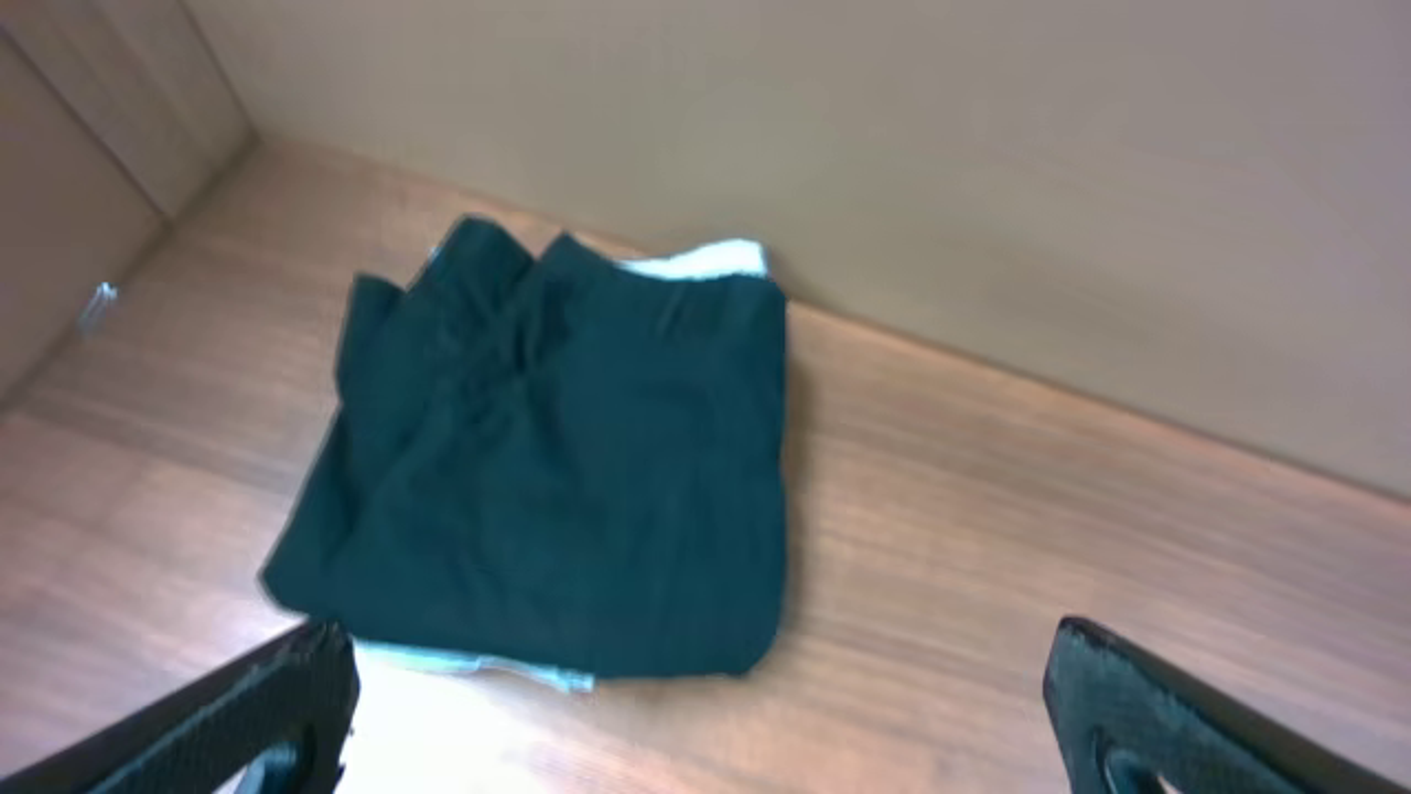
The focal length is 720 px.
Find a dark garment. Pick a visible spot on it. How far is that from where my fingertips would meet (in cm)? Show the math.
Where the fingertips would meet: at (699, 652), depth ≈ 9.5 cm
Dark garment: at (536, 521), depth ≈ 39.4 cm
Forward = object depth − fingertip depth = 39.4 − 9.5 = 29.9 cm
Right of the fingertips ≈ -9.3 cm
Down from the fingertips ≈ 3.4 cm
Straight-line distance = √(forward² + right² + down²) = √(29.9² + (-9.3)² + 3.4²) = 31.5 cm
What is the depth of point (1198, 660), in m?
0.46
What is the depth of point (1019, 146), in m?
0.38
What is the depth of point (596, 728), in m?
0.41
